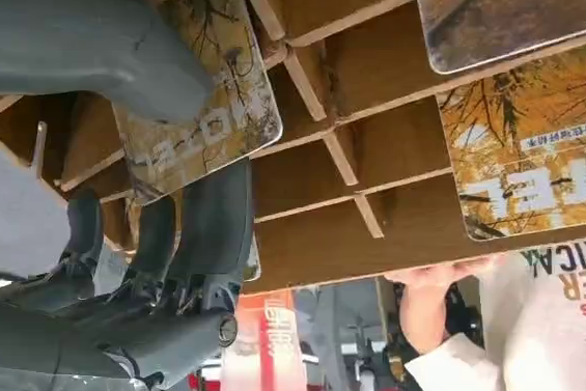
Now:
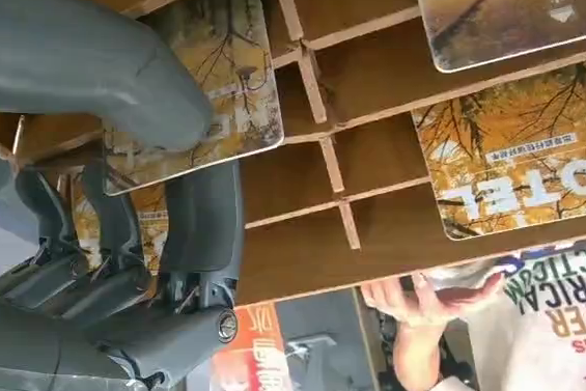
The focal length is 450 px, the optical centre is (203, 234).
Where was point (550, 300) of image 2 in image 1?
[565, 263]
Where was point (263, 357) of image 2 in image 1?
[274, 316]
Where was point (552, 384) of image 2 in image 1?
[553, 343]
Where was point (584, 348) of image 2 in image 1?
out of view
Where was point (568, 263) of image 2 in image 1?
out of view
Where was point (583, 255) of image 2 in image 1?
out of view
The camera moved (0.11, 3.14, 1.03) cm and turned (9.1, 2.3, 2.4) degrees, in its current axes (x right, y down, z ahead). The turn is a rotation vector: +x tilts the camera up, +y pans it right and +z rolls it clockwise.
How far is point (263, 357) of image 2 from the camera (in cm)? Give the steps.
Match in image 1: (274, 316)
Lens distortion: small
Without the rotation = (274, 316) rotated by (-9.1, -2.3, -2.4) degrees = (263, 389)
Parallax in y = 389 − 357 = 32 px
Pixels from centre = 389 − 234 = 155 px
Depth = (focal length × move down − pixels from centre × move ahead) ÷ parallax = (450 × 3.14 − 155 × 1.03) ÷ 32 = (1413 − 159.65) ÷ 32 = 1253.35 ÷ 32 = 39.2 cm
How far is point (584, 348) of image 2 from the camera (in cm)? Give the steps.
Match in image 1: out of view, so can't triangulate
Estimated depth ≈ 67.7 cm
